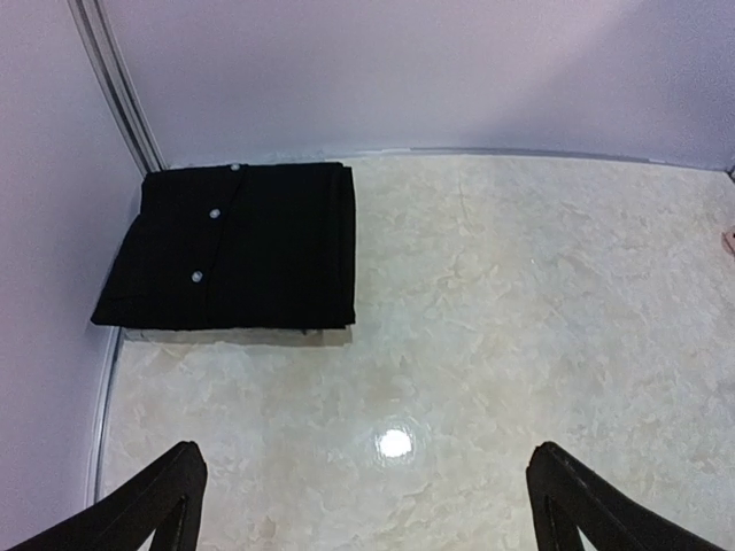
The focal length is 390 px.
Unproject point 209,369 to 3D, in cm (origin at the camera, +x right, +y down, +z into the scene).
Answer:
(-15.9, 10.3, 37.1)

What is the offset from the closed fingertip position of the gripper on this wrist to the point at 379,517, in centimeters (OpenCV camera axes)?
(1.3, 16.4, 20.2)

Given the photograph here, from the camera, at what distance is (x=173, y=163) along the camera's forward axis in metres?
0.558

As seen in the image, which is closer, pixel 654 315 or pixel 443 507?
pixel 443 507

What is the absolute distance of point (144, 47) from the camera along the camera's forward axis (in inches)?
15.49

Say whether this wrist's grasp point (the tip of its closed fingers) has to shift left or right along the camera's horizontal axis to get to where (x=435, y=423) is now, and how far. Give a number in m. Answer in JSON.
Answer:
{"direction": "right", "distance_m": 0.066}

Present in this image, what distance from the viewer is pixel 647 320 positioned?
0.398 meters

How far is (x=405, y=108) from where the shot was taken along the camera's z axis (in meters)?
0.516

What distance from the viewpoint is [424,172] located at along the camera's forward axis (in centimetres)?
53.3

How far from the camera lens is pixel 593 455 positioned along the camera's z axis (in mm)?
315

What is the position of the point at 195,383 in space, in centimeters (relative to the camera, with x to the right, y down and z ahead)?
(-17.2, 11.7, 36.2)

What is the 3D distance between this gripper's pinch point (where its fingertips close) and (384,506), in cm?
25.9

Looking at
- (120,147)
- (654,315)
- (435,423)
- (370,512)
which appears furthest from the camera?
(120,147)

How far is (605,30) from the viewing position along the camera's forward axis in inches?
15.77

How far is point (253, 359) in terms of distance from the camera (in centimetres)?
37.8

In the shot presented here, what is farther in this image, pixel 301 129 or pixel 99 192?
pixel 301 129

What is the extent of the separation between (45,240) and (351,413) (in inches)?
14.08

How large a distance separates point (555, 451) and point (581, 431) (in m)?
0.323

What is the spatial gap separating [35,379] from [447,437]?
39.4 centimetres

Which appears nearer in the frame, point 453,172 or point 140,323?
point 140,323

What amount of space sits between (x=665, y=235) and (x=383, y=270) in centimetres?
44.7

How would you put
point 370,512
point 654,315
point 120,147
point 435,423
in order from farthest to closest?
point 120,147
point 654,315
point 435,423
point 370,512

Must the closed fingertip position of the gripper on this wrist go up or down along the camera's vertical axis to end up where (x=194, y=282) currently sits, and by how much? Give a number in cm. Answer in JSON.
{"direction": "up", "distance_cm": 3.9}

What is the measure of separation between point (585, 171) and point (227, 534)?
676mm

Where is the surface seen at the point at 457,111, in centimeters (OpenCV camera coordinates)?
(13.4, -22.7, 52.2)

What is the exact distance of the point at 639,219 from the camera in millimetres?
493

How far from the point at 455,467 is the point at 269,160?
0.480m
